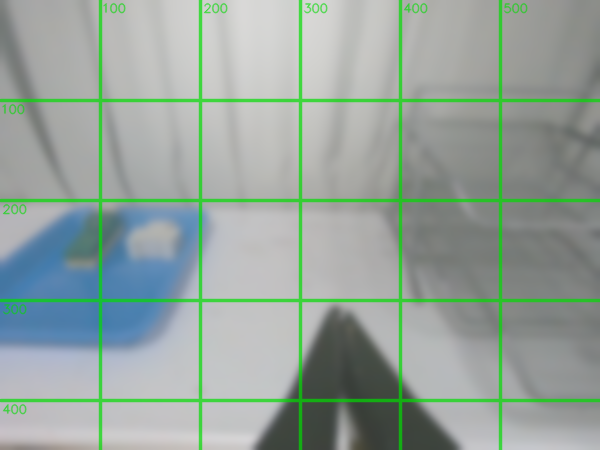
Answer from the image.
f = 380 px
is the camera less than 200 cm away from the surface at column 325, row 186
yes
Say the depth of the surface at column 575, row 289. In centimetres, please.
The camera is 54.5 cm from the surface at column 575, row 289.
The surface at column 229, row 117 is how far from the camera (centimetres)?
I'd say 66.3 cm.
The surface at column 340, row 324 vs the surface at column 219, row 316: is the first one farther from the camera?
no
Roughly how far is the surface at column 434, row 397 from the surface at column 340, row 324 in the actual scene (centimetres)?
It's about 36.1 cm.
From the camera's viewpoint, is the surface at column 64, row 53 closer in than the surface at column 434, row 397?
no
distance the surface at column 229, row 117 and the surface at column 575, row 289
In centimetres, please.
It's about 60.9 cm.
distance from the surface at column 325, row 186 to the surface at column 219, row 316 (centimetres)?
Around 33.6 cm, point to point.
